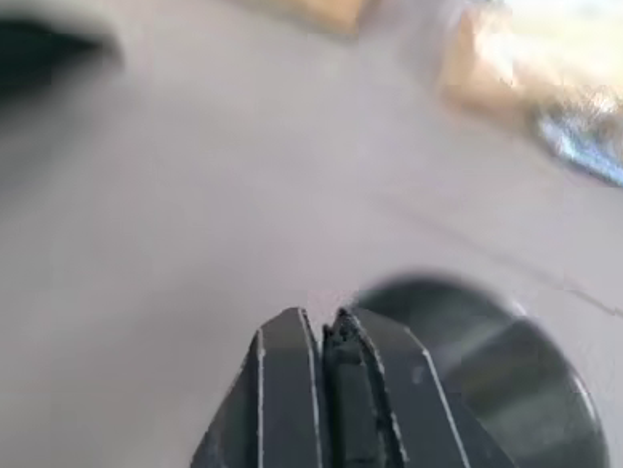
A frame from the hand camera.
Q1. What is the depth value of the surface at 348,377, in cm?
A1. Close to 7.2 cm.

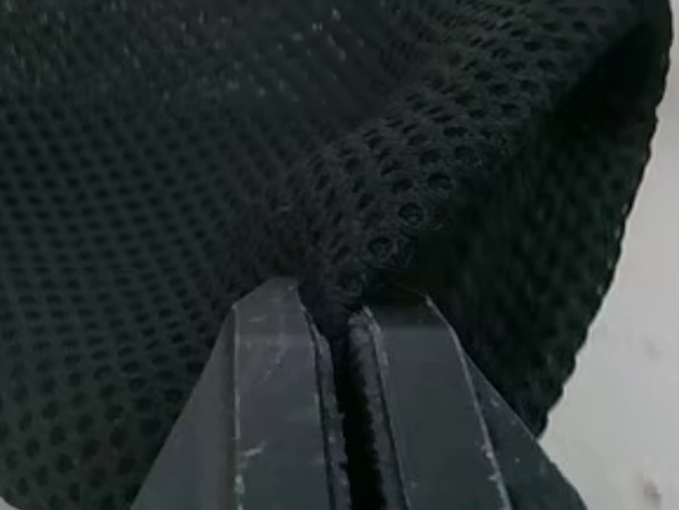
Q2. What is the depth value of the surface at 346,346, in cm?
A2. Close to 7.9 cm.

